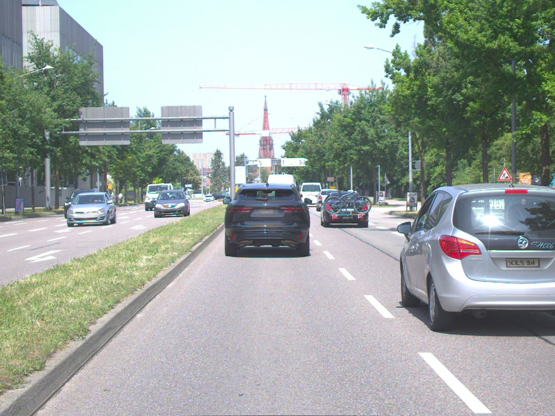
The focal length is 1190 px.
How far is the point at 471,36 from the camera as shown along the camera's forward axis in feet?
111

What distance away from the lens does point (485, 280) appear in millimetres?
11669

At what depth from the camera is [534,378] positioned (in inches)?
385

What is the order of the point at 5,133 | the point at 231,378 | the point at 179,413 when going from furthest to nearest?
the point at 5,133, the point at 231,378, the point at 179,413

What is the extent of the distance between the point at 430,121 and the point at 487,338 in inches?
1837

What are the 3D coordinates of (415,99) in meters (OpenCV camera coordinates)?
(6.79, -5.32, 58.50)

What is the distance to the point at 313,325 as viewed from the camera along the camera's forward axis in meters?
13.4

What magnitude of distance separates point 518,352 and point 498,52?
24612 millimetres

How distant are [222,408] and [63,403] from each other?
113 cm

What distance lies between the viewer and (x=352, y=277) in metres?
20.5

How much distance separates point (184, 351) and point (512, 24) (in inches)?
1011

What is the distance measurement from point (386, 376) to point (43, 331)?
10.1 ft

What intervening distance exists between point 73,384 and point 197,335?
3559 mm

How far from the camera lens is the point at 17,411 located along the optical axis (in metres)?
7.30

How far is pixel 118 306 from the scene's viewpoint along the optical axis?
13.0m

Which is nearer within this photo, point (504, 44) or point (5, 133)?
point (504, 44)

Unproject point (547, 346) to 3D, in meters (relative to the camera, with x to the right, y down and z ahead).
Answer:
(2.66, 1.35, 11.69)

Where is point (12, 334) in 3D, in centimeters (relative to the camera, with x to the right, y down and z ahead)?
(-230, 109, 1034)

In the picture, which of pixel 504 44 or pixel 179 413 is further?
pixel 504 44

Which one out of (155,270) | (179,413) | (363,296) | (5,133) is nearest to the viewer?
(179,413)

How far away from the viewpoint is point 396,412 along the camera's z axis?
26.9ft

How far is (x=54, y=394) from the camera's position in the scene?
833 cm

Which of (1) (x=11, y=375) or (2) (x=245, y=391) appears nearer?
(1) (x=11, y=375)
